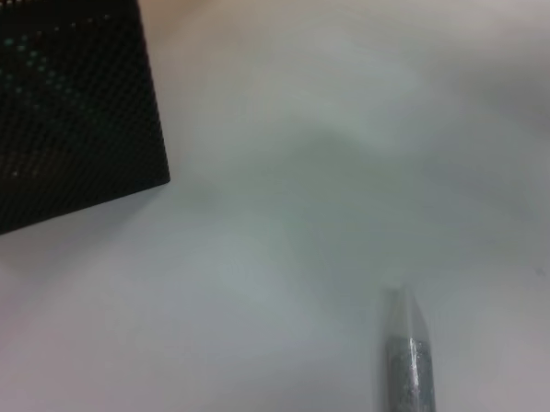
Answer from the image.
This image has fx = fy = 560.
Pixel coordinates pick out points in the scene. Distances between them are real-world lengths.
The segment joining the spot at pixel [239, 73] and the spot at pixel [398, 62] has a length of seven centimetres.
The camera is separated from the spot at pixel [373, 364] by nineteen centimetres.
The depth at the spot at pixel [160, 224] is twenty centimetres.
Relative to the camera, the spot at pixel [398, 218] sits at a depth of twenty-one centimetres.
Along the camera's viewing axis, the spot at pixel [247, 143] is twenty-two centimetres out.
